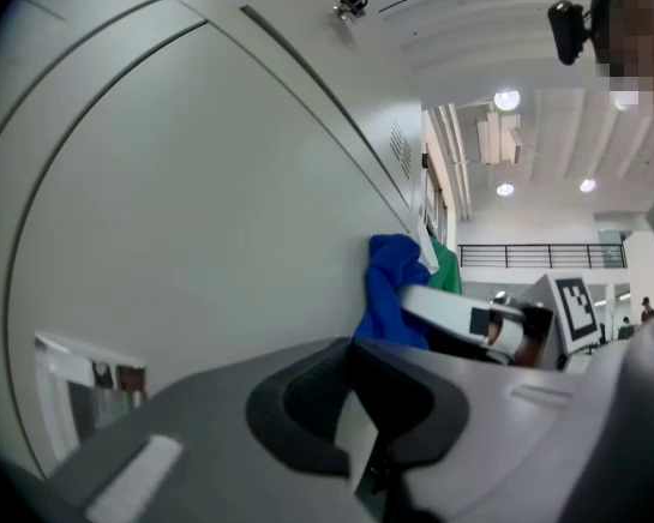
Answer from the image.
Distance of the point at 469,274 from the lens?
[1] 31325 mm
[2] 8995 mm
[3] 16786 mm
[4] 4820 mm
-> 4
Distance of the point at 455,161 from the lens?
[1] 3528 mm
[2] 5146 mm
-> 1
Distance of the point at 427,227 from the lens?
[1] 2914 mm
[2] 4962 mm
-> 1
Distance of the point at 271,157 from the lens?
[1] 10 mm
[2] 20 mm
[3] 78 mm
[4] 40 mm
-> 3
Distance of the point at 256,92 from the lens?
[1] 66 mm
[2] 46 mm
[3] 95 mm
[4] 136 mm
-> 1
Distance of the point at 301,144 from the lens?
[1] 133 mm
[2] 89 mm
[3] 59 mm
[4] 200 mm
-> 2
